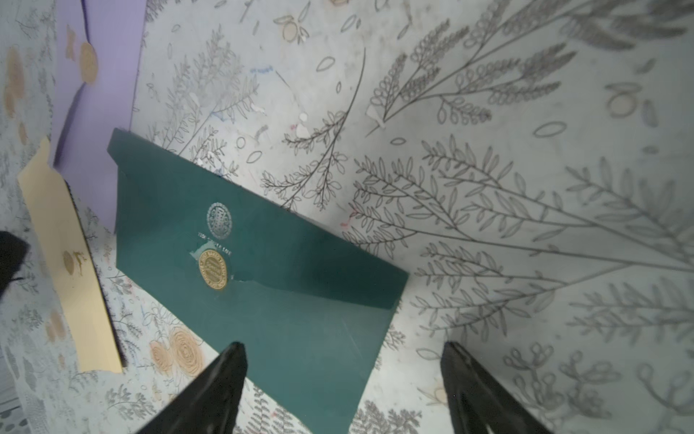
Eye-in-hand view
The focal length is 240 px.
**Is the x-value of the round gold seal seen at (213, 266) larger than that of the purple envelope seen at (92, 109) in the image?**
yes

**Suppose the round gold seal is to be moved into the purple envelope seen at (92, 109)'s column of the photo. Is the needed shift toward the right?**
no

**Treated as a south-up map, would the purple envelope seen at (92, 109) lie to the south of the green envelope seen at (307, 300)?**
yes

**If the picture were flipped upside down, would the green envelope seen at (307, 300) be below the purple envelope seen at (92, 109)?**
no

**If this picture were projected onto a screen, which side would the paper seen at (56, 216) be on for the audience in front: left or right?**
left

